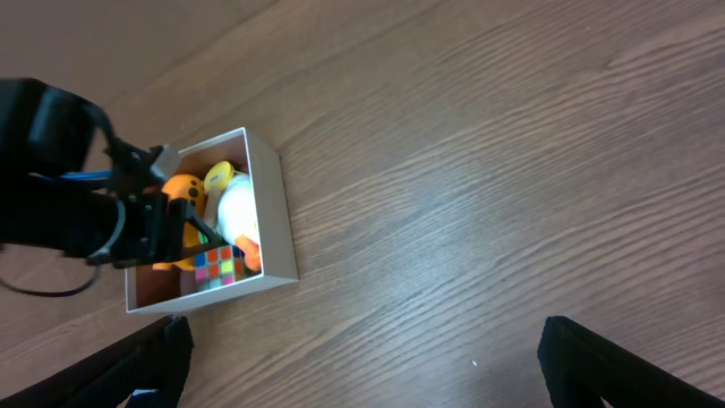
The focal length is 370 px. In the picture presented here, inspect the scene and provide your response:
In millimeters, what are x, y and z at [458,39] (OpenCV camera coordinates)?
(138, -228, 511)

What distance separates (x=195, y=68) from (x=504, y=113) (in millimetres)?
524

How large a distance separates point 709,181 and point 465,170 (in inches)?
9.78

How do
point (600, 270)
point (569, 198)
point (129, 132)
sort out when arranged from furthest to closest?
point (129, 132) → point (569, 198) → point (600, 270)

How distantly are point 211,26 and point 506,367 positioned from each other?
709 mm

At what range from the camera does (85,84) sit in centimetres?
72.4

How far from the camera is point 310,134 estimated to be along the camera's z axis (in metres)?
0.54

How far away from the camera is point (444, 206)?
1.498 ft

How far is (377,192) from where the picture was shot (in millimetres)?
487

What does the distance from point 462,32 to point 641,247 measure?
0.35 metres

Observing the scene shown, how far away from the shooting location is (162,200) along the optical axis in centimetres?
36.5

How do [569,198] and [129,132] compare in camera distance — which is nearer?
[569,198]

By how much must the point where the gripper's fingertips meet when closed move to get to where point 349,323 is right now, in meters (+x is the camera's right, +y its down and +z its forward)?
(-0.012, 0.115, 0.359)

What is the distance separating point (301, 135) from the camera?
545mm

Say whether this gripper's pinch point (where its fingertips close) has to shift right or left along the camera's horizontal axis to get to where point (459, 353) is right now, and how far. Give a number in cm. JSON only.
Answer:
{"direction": "right", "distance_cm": 11.2}

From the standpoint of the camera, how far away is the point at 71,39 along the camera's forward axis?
77.6 centimetres

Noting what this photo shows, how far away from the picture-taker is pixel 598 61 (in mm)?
447

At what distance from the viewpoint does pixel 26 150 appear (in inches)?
10.75

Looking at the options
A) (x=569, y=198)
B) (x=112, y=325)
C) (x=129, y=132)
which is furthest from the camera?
(x=129, y=132)

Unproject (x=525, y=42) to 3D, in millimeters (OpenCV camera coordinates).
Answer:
(218, -211, 481)

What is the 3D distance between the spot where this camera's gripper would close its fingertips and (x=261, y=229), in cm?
34.8

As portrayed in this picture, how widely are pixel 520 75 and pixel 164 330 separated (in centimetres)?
50.1

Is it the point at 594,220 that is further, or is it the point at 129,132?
the point at 129,132

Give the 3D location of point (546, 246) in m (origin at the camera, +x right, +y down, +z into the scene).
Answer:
(0.211, 0.050, 0.411)

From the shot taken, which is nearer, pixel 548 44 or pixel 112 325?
pixel 548 44

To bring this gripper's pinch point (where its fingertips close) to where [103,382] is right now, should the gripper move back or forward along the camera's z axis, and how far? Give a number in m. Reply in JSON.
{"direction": "back", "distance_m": 0.029}

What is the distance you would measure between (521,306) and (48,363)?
2.305ft
